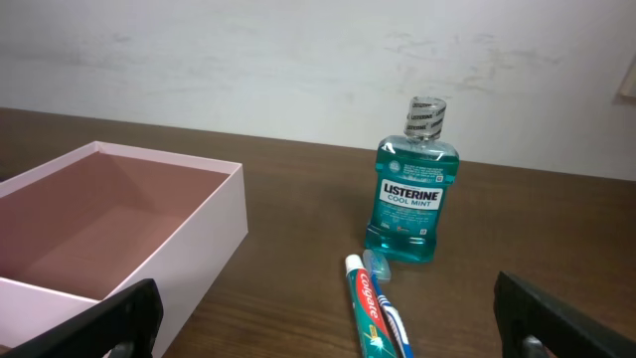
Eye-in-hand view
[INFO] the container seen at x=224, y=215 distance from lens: 317 millimeters.
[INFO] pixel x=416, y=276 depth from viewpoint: 339 millimeters.
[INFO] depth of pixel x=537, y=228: 423 millimeters.
